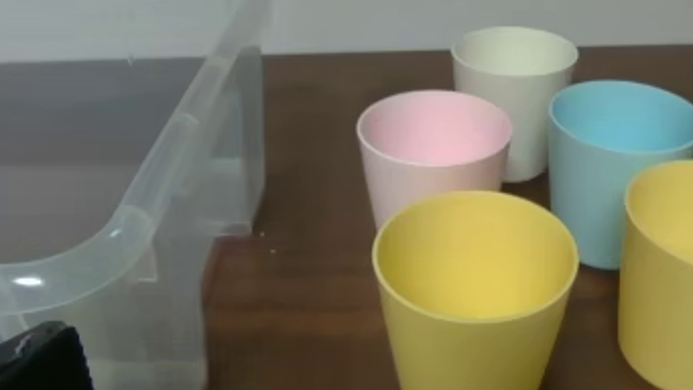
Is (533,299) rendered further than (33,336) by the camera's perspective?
Yes

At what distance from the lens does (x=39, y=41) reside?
39.5cm

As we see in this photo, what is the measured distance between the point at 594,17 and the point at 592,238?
0.309 m

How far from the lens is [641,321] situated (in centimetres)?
27.7

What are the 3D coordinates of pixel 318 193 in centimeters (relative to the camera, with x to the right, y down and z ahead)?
(-1.7, -0.1, 42.7)

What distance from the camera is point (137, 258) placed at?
18.5 centimetres

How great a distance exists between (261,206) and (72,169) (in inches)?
5.18

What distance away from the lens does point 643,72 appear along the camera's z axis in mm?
545

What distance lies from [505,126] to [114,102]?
0.242 metres

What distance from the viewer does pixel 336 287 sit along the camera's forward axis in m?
0.355

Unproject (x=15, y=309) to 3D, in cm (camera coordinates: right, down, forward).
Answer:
(-8.1, 2.8, 17.1)

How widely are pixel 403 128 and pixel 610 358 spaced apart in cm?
15.2

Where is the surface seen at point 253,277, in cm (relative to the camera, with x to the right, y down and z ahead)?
(-5.0, 4.4, 36.7)

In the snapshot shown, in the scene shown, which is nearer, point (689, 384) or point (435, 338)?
point (435, 338)

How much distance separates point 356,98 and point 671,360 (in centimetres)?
32.5

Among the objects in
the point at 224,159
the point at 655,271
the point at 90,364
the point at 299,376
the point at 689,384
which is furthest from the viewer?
the point at 224,159

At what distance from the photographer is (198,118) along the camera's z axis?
9.42 inches

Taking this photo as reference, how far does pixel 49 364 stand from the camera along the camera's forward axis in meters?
0.094

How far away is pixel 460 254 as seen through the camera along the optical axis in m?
0.283

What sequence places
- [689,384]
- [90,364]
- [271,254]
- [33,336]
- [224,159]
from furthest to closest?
1. [271,254]
2. [224,159]
3. [689,384]
4. [90,364]
5. [33,336]

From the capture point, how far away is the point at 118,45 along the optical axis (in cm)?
39.4

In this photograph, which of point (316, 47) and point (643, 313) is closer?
point (643, 313)

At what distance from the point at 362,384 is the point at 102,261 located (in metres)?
0.158
